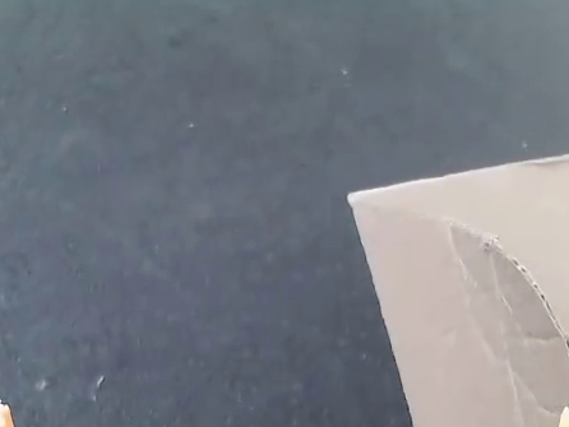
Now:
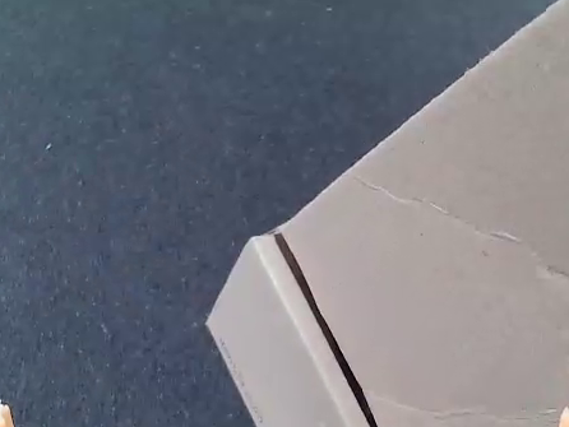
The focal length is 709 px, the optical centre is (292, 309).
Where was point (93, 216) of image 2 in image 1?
out of view
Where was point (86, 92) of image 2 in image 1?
[258, 376]
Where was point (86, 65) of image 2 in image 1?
[257, 345]
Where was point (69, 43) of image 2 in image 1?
[239, 316]
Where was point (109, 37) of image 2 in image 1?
[279, 314]
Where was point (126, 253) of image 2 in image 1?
out of view
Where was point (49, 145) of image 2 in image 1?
out of view
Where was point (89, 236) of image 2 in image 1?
out of view
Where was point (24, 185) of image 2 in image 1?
out of view
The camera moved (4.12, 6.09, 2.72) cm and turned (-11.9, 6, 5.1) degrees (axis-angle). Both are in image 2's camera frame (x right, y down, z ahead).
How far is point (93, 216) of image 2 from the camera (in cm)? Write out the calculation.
Same point in image 1: out of view, so can't triangulate
Depth by eye ≈ 26.3 cm
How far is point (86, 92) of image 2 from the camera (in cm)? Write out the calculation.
Same point in image 1: (258, 376)
Lens distortion: too large to triangulate
Depth by eye ≈ 27.8 cm
